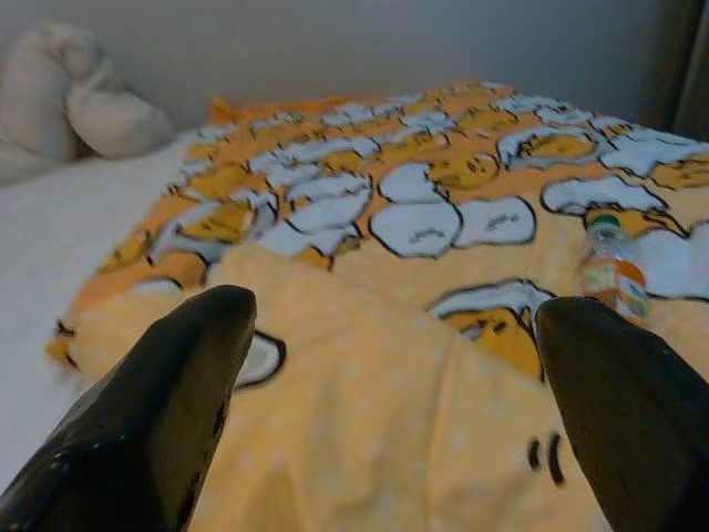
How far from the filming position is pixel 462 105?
3.305 ft

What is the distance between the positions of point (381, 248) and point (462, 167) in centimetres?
26.0

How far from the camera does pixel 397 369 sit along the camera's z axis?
0.273 m

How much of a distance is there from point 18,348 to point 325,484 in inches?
16.01

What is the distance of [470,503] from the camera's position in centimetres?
22.7

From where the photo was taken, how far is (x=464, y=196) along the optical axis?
59.5cm

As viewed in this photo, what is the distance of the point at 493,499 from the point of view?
22.6 centimetres

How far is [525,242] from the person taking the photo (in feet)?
1.538

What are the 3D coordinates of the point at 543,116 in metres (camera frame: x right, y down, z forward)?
(0.359, -0.292, 0.861)

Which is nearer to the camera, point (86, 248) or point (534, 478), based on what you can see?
point (534, 478)

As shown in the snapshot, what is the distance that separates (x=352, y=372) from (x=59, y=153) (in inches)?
44.28

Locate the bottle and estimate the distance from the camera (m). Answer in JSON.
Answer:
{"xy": [612, 266], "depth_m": 0.370}

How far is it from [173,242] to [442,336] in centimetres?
42.1

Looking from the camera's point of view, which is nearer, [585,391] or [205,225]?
[585,391]

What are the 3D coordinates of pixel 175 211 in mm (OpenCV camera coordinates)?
(-279, -87, 683)

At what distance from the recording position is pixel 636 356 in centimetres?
7.0

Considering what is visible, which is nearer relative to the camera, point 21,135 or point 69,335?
point 69,335

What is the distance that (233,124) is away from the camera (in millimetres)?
1147
